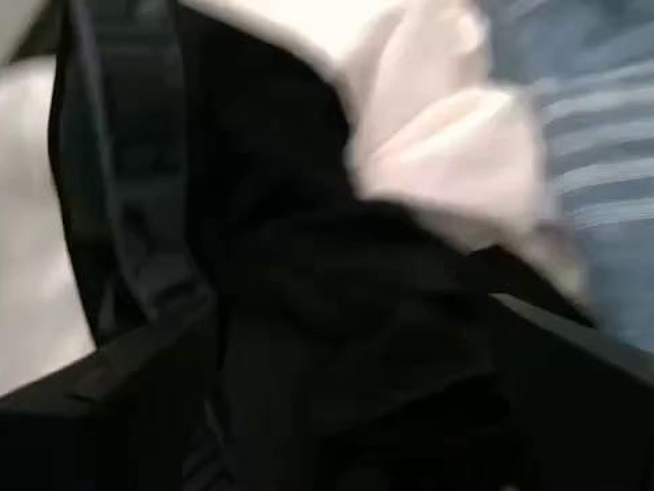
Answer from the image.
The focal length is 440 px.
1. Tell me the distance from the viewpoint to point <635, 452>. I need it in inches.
2.5 inches
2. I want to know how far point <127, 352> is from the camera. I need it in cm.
7.1 centimeters
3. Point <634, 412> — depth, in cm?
6.5 centimeters
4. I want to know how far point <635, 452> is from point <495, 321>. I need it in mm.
41 millimeters
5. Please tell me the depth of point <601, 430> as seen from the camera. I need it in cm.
7.1 centimeters
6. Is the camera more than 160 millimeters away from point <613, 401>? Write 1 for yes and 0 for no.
0
